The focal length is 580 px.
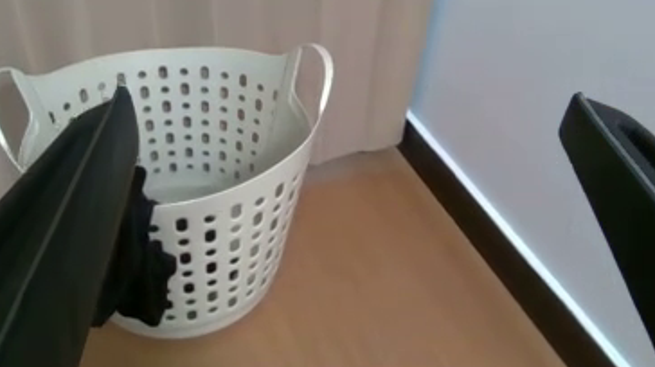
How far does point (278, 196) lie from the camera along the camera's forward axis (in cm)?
79.1

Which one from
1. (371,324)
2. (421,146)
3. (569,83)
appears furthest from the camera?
(421,146)

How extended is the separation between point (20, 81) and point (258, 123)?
0.381 meters

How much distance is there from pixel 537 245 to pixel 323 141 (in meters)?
0.456

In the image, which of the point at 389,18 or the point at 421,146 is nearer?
the point at 389,18

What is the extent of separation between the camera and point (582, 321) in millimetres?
919

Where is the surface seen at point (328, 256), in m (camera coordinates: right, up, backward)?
(0.002, -0.130, -1.081)

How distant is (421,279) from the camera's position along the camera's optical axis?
1058 mm

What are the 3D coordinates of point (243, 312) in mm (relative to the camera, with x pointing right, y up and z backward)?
(-130, -199, -931)

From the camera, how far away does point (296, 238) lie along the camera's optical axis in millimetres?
1108

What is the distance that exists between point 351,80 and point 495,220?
14.53 inches

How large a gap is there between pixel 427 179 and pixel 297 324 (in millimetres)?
438

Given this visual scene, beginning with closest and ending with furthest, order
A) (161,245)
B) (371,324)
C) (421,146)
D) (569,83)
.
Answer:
(161,245) < (569,83) < (371,324) < (421,146)

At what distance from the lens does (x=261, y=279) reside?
0.912 meters

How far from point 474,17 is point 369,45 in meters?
0.198

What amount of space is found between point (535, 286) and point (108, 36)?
2.629 ft

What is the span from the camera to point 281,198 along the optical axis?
2.618 ft

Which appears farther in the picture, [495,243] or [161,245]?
[495,243]

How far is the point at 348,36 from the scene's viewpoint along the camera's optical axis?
105.0cm

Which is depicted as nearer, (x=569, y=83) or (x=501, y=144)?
(x=569, y=83)

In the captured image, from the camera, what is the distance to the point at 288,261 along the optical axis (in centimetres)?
106.6

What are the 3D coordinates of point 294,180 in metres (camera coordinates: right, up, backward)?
(-0.045, 0.005, -0.806)

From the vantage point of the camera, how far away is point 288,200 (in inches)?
32.96
